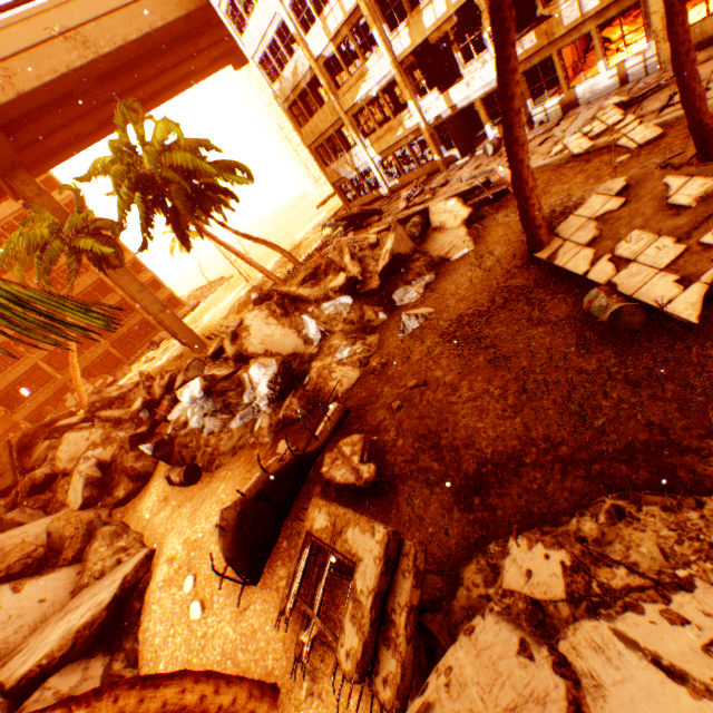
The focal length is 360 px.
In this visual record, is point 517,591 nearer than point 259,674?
Yes

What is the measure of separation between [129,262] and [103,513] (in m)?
44.9

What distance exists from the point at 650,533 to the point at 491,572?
1583 mm

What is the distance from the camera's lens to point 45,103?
21.8 m

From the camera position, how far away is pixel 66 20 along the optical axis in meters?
20.4

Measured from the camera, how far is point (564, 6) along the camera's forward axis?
1291 centimetres

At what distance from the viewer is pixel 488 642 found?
2857 mm

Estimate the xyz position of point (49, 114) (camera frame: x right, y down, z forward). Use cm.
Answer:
(-1998, -1577, 2320)

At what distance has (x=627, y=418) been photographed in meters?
4.72

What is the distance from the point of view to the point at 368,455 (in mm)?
6301

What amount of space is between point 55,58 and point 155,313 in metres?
15.6

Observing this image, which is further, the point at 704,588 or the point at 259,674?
the point at 259,674

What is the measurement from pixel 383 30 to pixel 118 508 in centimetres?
2306

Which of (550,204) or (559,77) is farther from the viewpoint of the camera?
(559,77)

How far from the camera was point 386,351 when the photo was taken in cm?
887

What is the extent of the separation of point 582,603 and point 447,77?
2734 cm

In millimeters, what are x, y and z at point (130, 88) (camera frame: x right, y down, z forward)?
(-17491, -20774, 27641)

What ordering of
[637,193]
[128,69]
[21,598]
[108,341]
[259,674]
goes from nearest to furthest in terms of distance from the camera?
[259,674], [637,193], [21,598], [128,69], [108,341]

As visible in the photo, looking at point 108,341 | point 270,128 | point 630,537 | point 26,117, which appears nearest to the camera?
point 630,537

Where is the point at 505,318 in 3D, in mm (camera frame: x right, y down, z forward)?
(2932, -758, 7027)

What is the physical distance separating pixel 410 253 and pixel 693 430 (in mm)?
7902

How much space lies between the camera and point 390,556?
365 centimetres

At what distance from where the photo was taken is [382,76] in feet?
61.9
